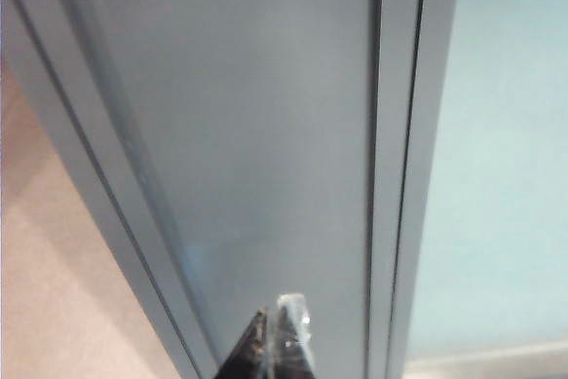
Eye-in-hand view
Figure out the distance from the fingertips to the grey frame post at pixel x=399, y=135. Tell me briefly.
roughly 289 millimeters
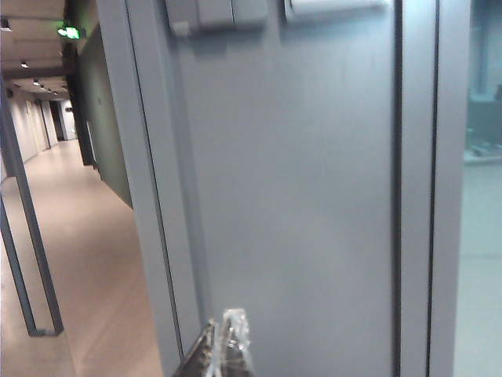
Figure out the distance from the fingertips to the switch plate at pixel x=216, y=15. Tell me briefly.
roughly 281 millimeters
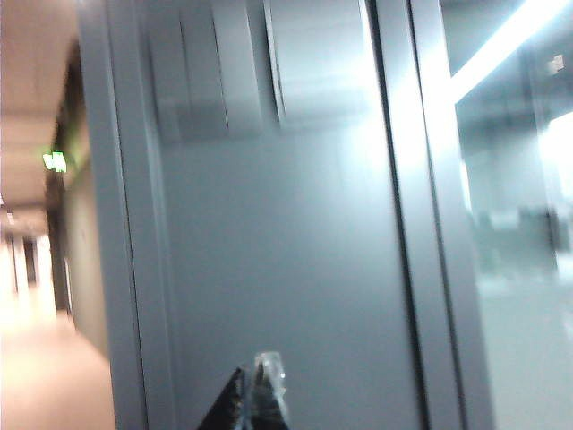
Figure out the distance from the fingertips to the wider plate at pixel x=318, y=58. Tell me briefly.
roughly 319 millimeters
